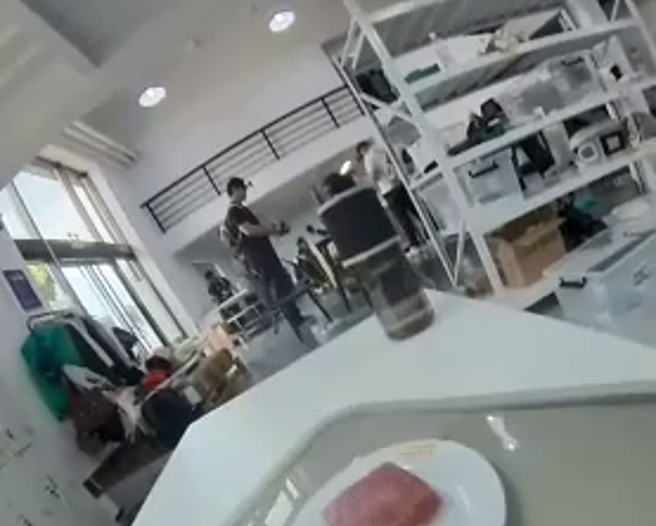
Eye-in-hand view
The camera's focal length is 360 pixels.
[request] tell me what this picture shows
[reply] a tilted view of a bright workshop-like room with a white table in front holding a bottle and a plate, plus people, storage shelves and a pile of clothes and other stuff behind it.
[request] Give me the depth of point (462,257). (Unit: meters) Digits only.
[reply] 2.22
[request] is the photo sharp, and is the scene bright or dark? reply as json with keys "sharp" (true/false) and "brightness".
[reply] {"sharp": false, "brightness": "bright"}
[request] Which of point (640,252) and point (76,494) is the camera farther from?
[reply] point (76,494)
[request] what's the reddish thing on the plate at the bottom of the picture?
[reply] a piece of raw-looking meat
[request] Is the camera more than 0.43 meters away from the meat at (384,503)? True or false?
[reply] False
